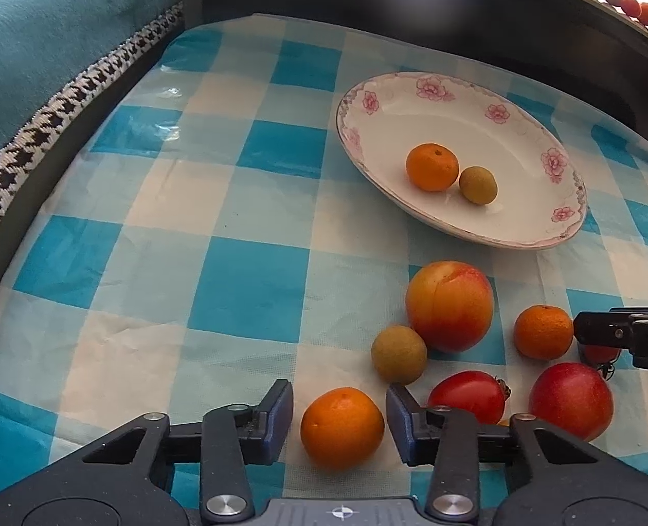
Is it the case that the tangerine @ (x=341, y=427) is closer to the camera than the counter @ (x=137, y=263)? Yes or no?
yes
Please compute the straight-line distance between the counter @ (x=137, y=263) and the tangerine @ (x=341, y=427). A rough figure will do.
14 centimetres
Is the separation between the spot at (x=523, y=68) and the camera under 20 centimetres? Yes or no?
no
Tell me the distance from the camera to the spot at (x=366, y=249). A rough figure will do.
22 centimetres
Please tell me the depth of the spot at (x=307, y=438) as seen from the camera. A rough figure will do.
13 centimetres
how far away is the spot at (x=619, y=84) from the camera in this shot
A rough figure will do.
30 centimetres
